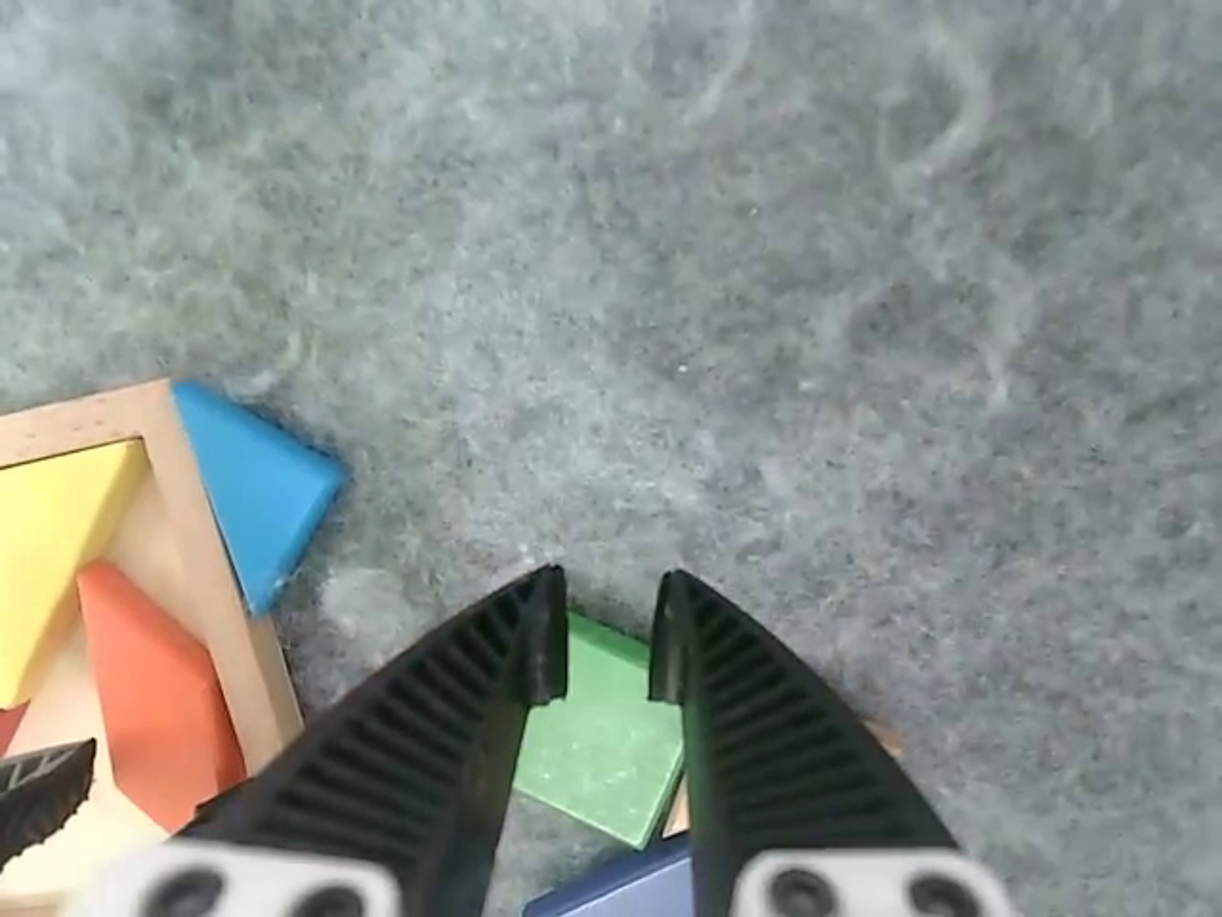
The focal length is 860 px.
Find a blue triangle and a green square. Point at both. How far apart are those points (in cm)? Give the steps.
Blue triangle: pixel (270, 486), depth ≈ 16.6 cm
Green square: pixel (600, 759), depth ≈ 16.5 cm
Offset in the image plane ≈ 8.2 cm
Depth offset = 16.6 - 16.5 = 0.1 cm
Straight-line distance = sqrt(offset in the image plane^2 + depth offset^2) = sqrt(8.2^2 + 0.1^2) = 8.2 cm
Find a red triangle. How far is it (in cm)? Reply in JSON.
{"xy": [172, 740], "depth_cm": 17.9}
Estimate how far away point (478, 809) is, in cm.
9.4
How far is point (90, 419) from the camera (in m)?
0.168
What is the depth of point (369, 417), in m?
0.168
